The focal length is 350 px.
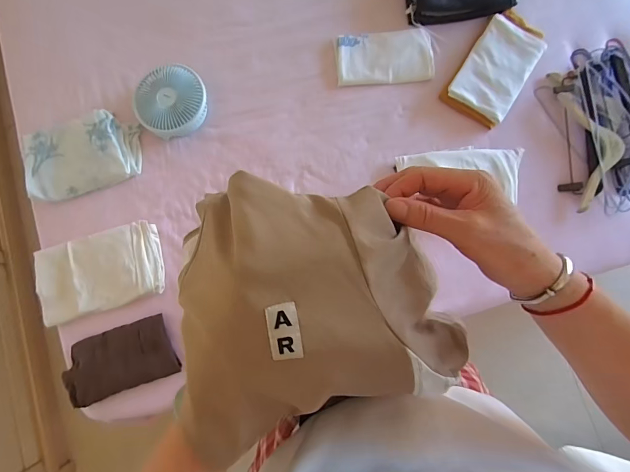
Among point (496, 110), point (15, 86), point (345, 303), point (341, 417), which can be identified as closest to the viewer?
point (345, 303)

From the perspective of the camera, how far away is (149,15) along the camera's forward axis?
3.237ft

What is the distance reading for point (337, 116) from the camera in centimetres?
91.5

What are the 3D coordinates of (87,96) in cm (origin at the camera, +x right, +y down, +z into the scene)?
(-60.9, -37.2, 92.7)

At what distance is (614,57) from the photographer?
3.010ft

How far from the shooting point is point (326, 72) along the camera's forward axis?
0.916m

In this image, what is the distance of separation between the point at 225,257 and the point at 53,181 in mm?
908

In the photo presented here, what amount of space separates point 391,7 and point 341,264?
997 mm

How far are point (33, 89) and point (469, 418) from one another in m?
1.237

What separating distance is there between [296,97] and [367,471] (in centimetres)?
84.9

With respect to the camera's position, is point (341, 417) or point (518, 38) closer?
point (341, 417)

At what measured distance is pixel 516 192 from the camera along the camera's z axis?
870 mm

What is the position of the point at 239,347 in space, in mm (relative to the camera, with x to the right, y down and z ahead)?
(-48, 71, 223)

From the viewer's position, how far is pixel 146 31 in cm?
98.0

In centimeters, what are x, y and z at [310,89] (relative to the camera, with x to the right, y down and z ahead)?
(-1.4, -37.7, 91.0)

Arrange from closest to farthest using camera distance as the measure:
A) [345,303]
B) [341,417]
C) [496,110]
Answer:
1. [345,303]
2. [341,417]
3. [496,110]

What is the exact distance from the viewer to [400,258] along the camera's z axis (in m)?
0.251

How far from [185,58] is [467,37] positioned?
752 mm

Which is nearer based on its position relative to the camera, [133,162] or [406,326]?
[406,326]

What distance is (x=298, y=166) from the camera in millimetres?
898

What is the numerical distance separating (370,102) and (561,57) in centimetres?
51.4

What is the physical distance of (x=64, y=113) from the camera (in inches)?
35.30

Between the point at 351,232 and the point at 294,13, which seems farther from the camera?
the point at 294,13
